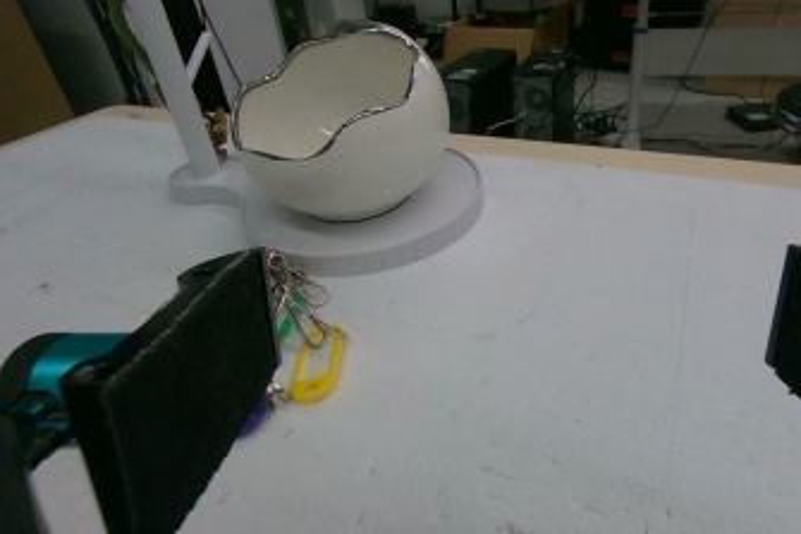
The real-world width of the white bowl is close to 4.8 inches.
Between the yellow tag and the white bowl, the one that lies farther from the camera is the white bowl.
